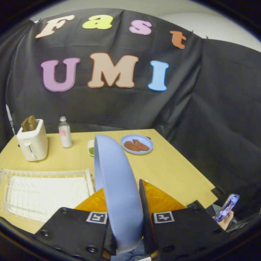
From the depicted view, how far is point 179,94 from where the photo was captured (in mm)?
1063

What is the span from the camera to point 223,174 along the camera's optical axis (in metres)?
0.725

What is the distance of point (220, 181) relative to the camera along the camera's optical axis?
74.1 cm

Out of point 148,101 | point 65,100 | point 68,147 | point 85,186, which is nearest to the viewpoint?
point 85,186

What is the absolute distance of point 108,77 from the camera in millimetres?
830

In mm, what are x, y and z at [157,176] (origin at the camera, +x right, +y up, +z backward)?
(130, -256, -525)

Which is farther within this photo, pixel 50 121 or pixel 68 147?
pixel 50 121

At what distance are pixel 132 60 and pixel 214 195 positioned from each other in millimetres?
1177

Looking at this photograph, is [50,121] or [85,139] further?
[50,121]

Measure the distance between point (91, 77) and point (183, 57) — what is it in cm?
89.0

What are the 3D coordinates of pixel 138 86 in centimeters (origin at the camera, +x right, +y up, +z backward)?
(6.8, 42.5, -93.3)

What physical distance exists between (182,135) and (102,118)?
2.860 feet

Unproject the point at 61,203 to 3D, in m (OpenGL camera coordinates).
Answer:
(-0.245, -0.294, -0.286)

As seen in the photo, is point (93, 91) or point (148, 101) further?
point (148, 101)

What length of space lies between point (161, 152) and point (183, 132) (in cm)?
67.0

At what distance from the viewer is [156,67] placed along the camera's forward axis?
874 mm

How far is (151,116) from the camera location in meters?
1.064

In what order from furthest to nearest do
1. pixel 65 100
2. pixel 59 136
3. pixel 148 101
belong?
pixel 148 101 → pixel 65 100 → pixel 59 136

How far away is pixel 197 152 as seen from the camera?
1.045m

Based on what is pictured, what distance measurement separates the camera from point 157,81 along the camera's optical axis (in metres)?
0.947

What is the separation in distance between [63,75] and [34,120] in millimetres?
462

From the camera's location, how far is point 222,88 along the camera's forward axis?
0.753 meters

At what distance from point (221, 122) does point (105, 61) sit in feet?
3.619
